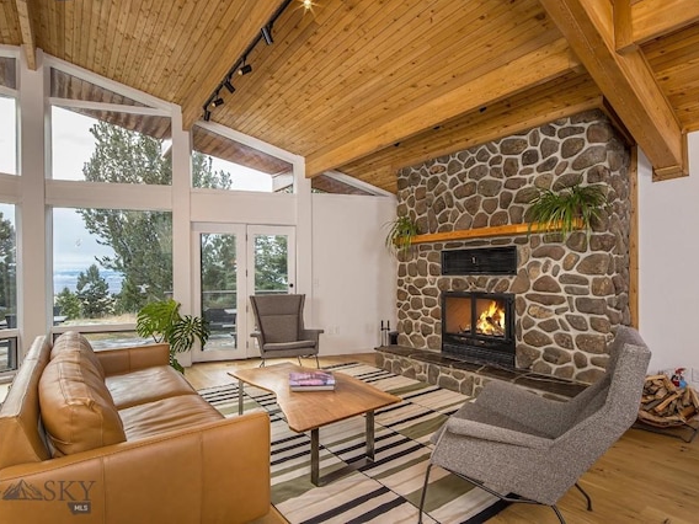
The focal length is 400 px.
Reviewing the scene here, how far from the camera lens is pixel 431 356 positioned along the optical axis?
477 centimetres

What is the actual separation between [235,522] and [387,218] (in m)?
5.34

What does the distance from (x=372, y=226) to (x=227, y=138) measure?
8.43 ft

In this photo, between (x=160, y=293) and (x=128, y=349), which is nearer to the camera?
(x=128, y=349)

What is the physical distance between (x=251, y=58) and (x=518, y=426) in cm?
393

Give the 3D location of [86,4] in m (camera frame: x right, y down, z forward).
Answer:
(-2.46, -2.41, 3.72)

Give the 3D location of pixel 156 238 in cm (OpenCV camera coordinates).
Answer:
(-260, -32, 540)

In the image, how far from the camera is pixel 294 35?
3.60 m

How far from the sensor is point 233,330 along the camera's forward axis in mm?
5797

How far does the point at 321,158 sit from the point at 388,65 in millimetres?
2201

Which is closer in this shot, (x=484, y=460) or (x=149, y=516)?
(x=149, y=516)

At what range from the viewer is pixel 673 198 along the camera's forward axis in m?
3.69

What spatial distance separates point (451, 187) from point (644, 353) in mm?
3415

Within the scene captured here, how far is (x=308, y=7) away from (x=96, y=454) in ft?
10.2

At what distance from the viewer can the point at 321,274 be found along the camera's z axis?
619cm

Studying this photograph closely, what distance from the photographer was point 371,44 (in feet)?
11.4

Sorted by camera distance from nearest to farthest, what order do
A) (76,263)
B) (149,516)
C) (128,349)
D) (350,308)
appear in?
(149,516), (128,349), (76,263), (350,308)

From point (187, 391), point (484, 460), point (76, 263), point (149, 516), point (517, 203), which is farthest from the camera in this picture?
point (76, 263)

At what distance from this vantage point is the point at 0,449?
1335 mm

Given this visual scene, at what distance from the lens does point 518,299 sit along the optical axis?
4.21 metres

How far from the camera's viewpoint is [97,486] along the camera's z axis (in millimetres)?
1396

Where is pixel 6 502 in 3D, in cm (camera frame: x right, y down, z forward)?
(-110, 77, 127)

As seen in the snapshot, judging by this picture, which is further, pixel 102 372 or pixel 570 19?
pixel 102 372
